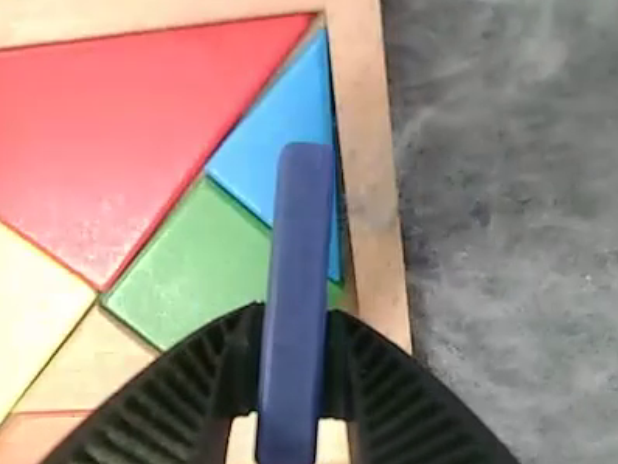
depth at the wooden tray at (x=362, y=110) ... 0.13 m
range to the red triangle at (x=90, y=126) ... 0.13 m
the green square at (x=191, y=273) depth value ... 0.14 m
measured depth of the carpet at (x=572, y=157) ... 0.14 m
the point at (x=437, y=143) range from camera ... 0.14 m
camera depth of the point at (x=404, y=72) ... 0.14 m
